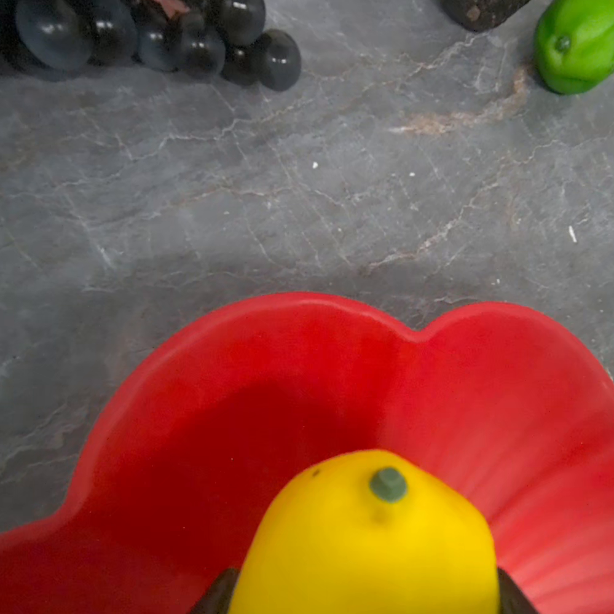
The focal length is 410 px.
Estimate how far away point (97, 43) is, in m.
0.133
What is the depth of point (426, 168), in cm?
19.7
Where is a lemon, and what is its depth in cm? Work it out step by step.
Pixel: (371, 537)
Edges: (237, 581), (497, 581)
Size in pixels = 497 - 237 = 260 px
Physical size: about 4.8 cm
Depth = focal length * physical size / size in pixels = 410 * 4.8 / 260 = 7.6 cm
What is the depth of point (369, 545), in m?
0.071
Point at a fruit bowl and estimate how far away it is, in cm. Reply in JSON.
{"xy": [587, 417], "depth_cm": 14.1}
